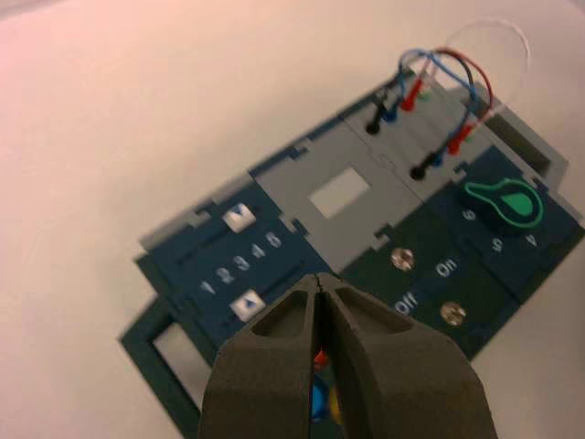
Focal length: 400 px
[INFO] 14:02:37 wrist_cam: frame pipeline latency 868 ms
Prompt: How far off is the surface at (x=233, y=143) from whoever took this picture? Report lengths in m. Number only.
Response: 0.429

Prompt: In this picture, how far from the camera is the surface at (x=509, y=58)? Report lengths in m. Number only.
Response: 0.529

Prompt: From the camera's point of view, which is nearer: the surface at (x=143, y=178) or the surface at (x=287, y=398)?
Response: surface at (x=287, y=398)

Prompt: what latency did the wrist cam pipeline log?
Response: 868 ms

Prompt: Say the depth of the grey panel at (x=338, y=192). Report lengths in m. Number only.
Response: 0.323

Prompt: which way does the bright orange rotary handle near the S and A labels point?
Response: That handle is green, not orange.

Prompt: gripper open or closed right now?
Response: Closed.

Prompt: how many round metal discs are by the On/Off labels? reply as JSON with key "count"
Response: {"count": 2}

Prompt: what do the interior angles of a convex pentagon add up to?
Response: They add up to 540 degrees.

